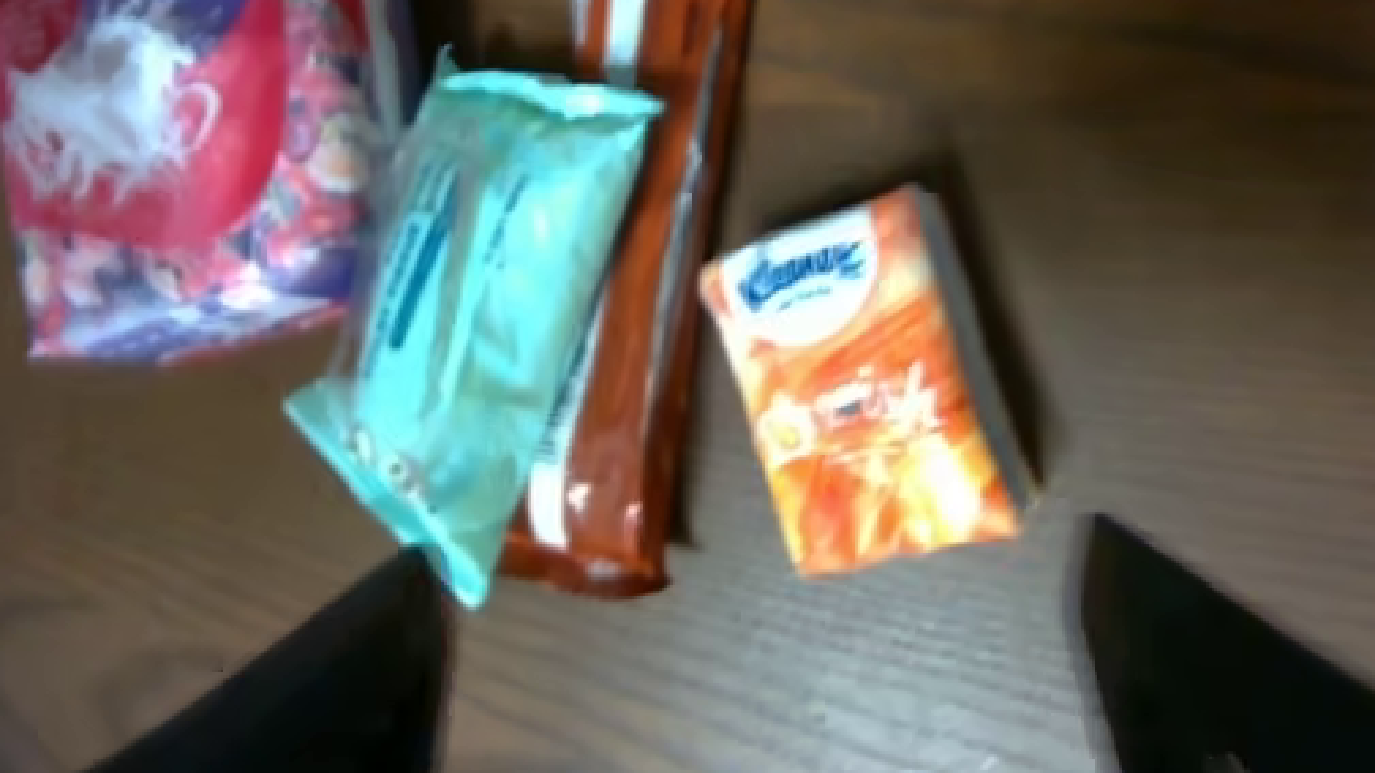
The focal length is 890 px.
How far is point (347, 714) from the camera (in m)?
0.071
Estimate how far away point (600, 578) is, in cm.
21.9
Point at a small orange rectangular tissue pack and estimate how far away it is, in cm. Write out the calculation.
Position in the image: (869, 415)
Opposite edges: (811, 220), (921, 551)
Apparent size = √((921 − 811)² + (551 − 220)²) = 349 px
Real size ≈ 7.2 cm
Depth = focal length × real size ÷ apparent size = 890 × 7.2 ÷ 349 = 18.4 cm
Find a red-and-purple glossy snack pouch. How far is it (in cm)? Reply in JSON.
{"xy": [175, 126], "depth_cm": 22.2}
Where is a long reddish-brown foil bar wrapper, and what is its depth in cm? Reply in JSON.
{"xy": [690, 126], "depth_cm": 21.2}
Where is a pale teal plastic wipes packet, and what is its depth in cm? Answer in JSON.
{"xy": [477, 306], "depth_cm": 19.9}
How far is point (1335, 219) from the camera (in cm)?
17.7
